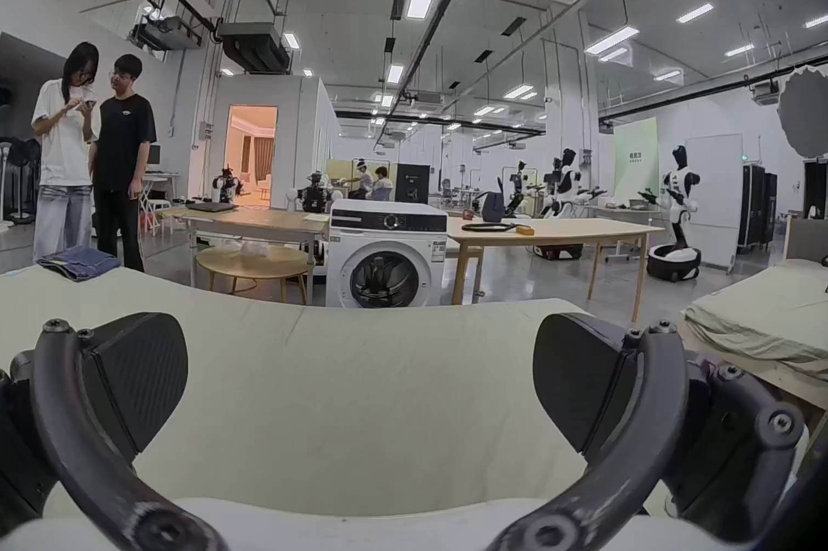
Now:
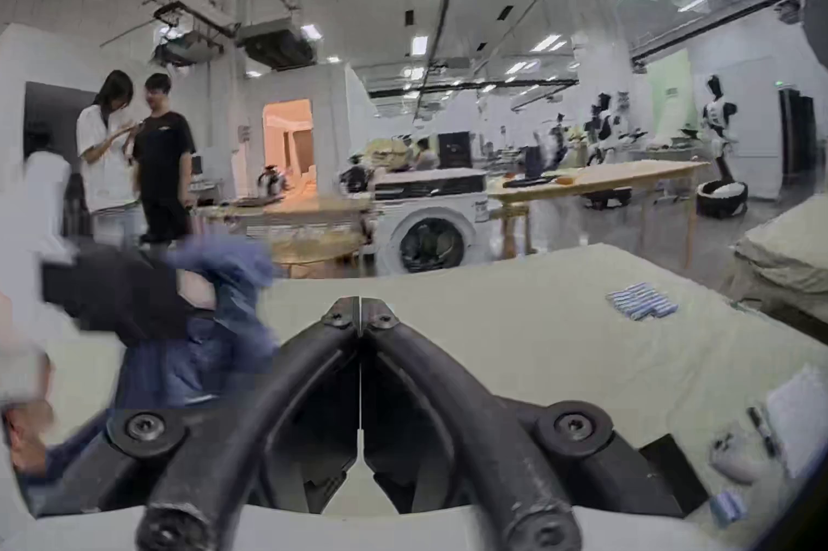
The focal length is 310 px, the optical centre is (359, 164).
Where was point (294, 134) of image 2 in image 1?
[255, 140]
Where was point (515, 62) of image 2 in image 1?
[485, 105]
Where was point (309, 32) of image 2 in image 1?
[289, 41]
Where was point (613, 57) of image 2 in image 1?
[582, 115]
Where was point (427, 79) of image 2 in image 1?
[396, 107]
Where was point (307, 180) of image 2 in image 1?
[261, 188]
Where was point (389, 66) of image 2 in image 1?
[361, 88]
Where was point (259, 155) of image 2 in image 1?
[218, 156]
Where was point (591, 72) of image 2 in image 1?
[558, 126]
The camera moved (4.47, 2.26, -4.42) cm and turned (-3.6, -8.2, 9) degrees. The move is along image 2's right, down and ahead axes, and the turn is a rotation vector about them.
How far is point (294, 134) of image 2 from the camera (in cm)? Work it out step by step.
In image 1: (255, 140)
Lens distortion: small
With the camera's turn undone = (255, 140) rotated by (3.6, 8.2, -9) degrees = (298, 134)
Disparity in x = 298 - 294 = 4 px, too small to triangulate
Estimated depth ≈ 697.4 cm
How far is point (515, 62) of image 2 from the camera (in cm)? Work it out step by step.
In image 1: (485, 105)
Lens distortion: too large to triangulate
Estimated depth ≈ 808.9 cm
